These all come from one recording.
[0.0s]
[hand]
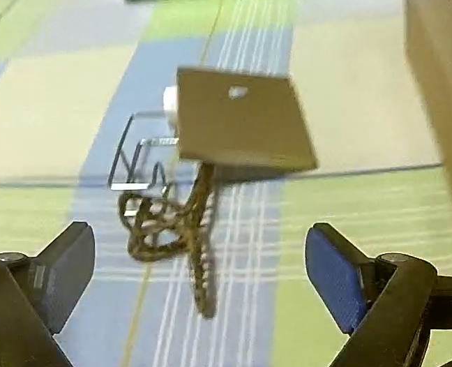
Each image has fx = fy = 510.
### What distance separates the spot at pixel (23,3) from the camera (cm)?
59.6 centimetres

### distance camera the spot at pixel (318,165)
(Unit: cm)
33.7 centimetres

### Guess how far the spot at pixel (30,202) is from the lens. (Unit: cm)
36.3 centimetres

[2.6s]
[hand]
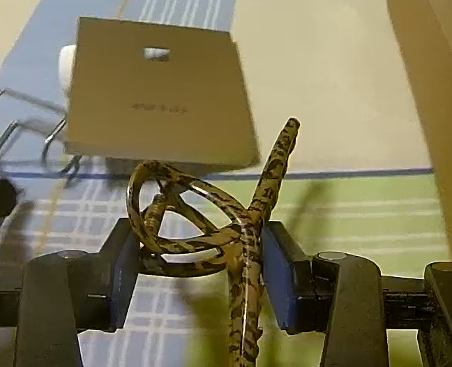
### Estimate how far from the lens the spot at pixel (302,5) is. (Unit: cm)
30.7 centimetres

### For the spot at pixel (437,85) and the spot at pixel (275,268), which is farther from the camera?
the spot at pixel (437,85)

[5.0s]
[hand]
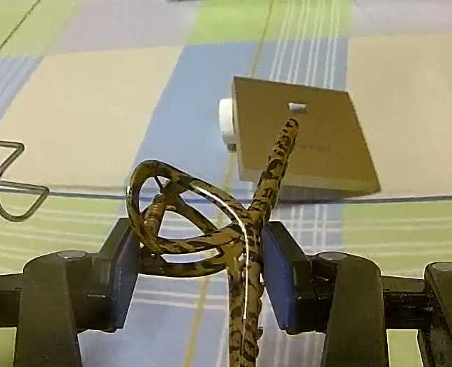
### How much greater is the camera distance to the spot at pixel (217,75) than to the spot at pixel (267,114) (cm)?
8.8 centimetres

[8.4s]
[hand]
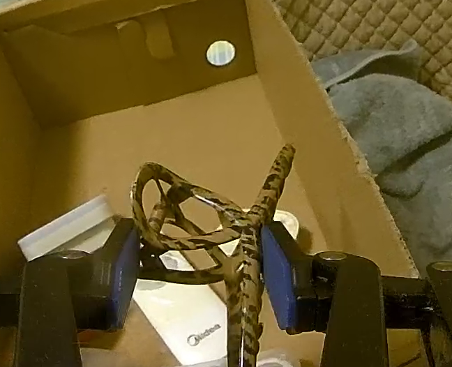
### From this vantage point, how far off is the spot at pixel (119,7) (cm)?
38.8 centimetres

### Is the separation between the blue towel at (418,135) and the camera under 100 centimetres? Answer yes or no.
yes

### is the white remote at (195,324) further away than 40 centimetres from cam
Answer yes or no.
no

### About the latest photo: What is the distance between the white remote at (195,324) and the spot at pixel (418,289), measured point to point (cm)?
22.2 centimetres

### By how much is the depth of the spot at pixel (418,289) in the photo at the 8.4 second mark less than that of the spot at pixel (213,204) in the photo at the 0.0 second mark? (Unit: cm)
24.3 centimetres

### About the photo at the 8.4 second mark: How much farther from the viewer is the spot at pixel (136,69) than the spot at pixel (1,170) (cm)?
7.8 centimetres

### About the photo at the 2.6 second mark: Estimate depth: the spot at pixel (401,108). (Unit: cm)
25.4 centimetres

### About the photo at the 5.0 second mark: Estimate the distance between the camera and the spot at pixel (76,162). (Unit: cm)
38.0 centimetres

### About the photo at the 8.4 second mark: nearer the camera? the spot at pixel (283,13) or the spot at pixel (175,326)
the spot at pixel (175,326)

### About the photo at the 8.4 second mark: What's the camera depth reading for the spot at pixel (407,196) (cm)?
66.9 centimetres

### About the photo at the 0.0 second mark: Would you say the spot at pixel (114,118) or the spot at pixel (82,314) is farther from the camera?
the spot at pixel (114,118)

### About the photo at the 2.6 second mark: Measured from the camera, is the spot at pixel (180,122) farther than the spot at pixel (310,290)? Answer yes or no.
yes

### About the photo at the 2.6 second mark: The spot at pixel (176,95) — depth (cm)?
25.0 centimetres

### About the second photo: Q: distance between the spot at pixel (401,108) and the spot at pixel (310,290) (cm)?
18.1 centimetres

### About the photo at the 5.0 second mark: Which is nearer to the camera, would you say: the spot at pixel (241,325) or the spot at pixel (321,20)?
the spot at pixel (241,325)

